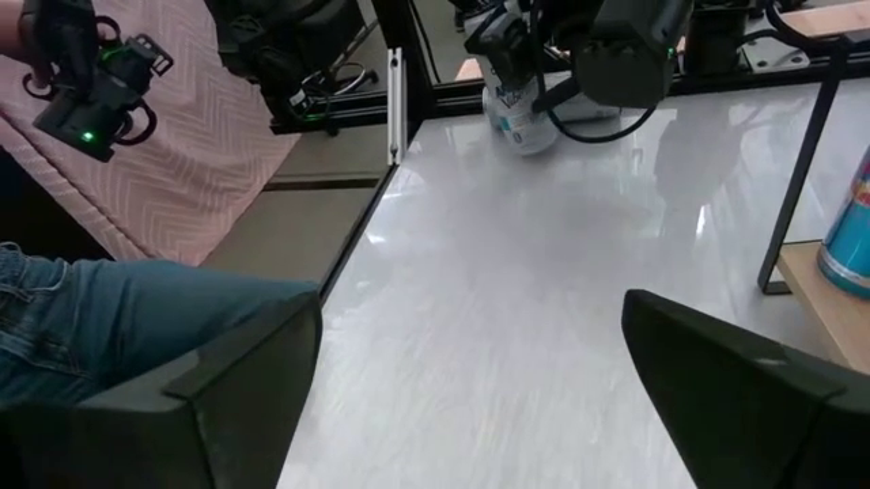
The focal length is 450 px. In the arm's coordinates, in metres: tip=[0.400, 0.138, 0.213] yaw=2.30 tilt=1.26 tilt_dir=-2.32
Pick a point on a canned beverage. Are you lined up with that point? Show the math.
Canned beverage: pixel (844, 256)
Going straight down, the gripper lands: below the image
Error right in the image ≈ 0.191 m
Error up in the image ≈ 0.115 m
Image right, in the arm's axes = (cos(yaw), sin(yaw)) = (cos(2.30), sin(2.30)) = (-0.666, 0.746)
Image up, in the arm's axes = (-sin(yaw), cos(yaw)) = (-0.746, -0.666)
Move = error right × image right + error up × image up = 0.191 × (-0.666, 0.746) + 0.115 × (-0.746, -0.666) = (-0.213, 0.066) m
Goal = tip + move = (0.400, 0.138) + (-0.213, 0.066) = (0.187, 0.204) m
Distance to move = √((-0.213)² + 0.066²) = 0.223 m
Lined up (within 0.02 m)? 0.223 ≥ 0.02, so no
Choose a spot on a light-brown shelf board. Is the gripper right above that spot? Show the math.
Light-brown shelf board: pixel (838, 310)
Going straight down, the gripper lands: below the image
Error right in the image ≈ 0.184 m
Error up in the image ≈ 0.099 m
Image right, in the arm's axes = (cos(yaw), sin(yaw)) = (cos(2.30), sin(2.30)) = (-0.666, 0.746)
Image up, in the arm's axes = (-sin(yaw), cos(yaw)) = (-0.746, -0.666)
Move = error right × image right + error up × image up = 0.184 × (-0.666, 0.746) + 0.099 × (-0.746, -0.666) = (-0.196, 0.071) m
Goal = tip + move = (0.400, 0.138) + (-0.196, 0.071) = (0.204, 0.209) m
Distance to move = √((-0.196)² + 0.071²) = 0.208 m
Lined up (within 0.02 m)? 0.208 ≥ 0.02, so no
